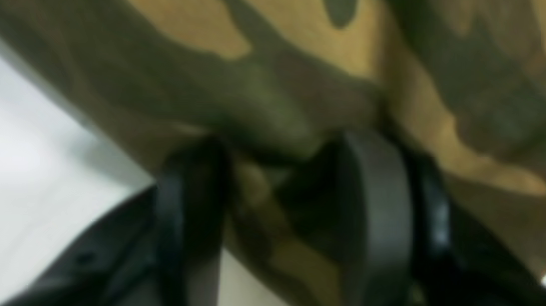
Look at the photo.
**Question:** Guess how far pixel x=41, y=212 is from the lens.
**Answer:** 4.7 inches

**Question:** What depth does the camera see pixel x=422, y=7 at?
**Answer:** 4.6 inches

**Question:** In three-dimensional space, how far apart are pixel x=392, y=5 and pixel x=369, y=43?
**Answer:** 0.4 inches

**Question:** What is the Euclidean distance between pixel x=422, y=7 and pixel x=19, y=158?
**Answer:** 3.6 inches

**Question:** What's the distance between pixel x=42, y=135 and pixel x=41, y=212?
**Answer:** 0.7 inches

